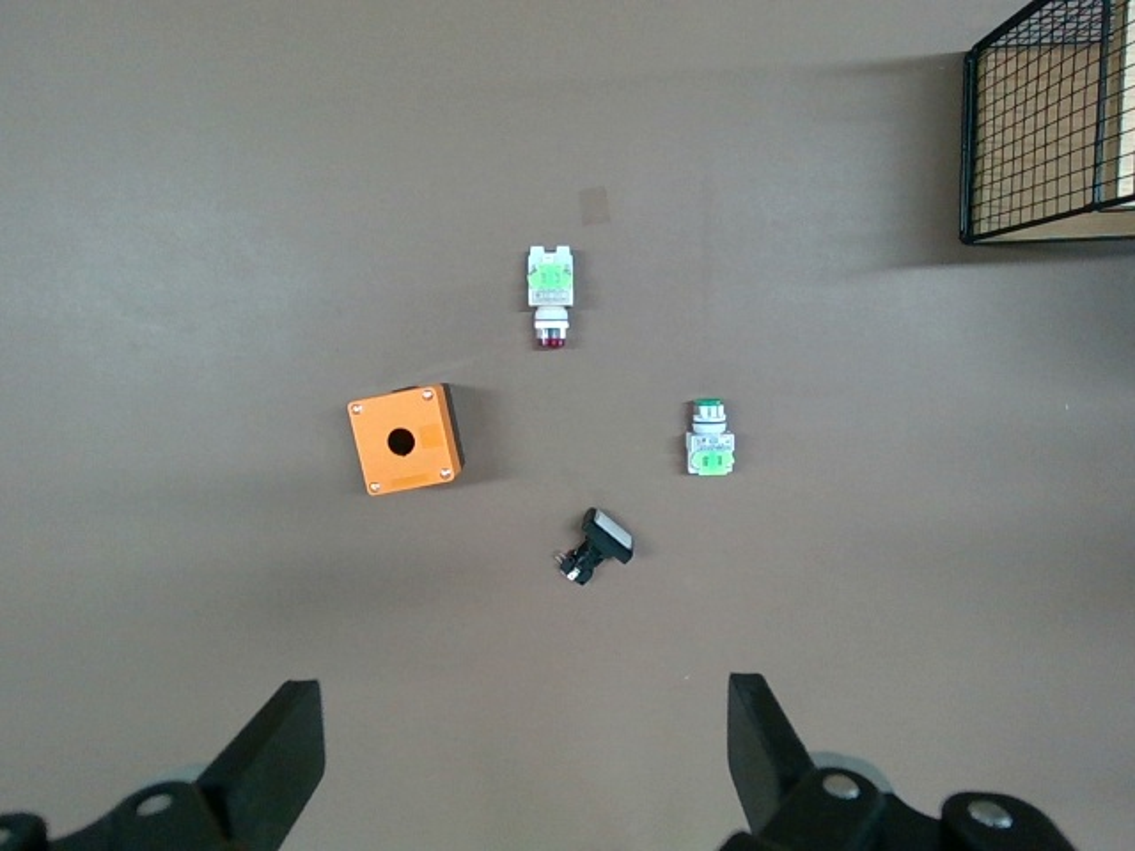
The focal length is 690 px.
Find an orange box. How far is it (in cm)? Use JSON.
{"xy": [408, 438], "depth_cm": 55.1}
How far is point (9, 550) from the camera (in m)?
0.616
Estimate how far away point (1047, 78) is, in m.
0.485
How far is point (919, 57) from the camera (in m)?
0.567
